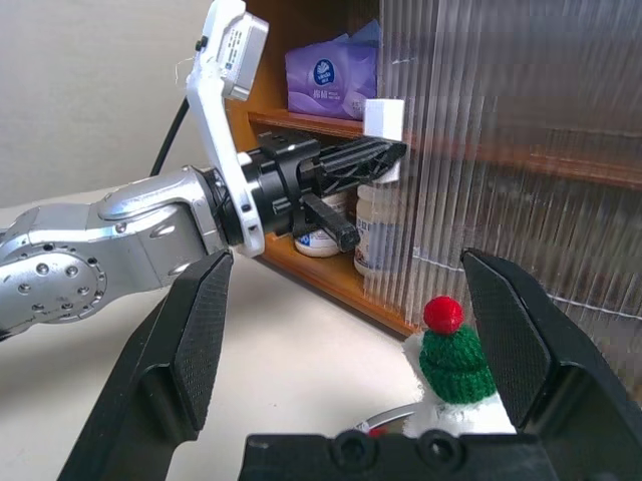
**Is pixel (238, 26) nearer to the point the photo was taken from than pixel (468, 201)?**
Yes.

**Is pixel (295, 300) nearer to the point the photo was taken from than pixel (39, 218)?**
No.

**Is pixel (232, 192) nearer to the point the photo was taken from than pixel (478, 423)?**
No.

**If I drew a straight line from pixel (478, 423) to pixel (232, 192), how long would it be?**
14.8 cm.

**From where this photo was taken, how far away is pixel (582, 192)?**
19.9 cm.

**In three-dimensional space, how far apart are pixel (468, 201) and pixel (39, 218)?**
23.2 cm.

